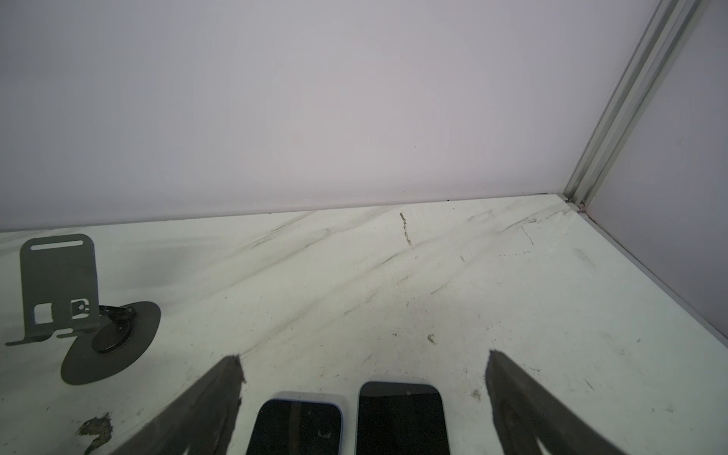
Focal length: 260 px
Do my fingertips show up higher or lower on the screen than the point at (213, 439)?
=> In the picture, the fingertips appear higher than the point at (213, 439).
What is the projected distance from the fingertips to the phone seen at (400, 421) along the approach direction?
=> I'd say 5.2 cm.
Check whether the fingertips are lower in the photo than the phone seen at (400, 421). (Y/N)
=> N.
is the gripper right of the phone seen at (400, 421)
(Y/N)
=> N
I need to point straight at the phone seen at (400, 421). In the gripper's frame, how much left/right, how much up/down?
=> Shift 3.4 cm right and 13.8 cm down.
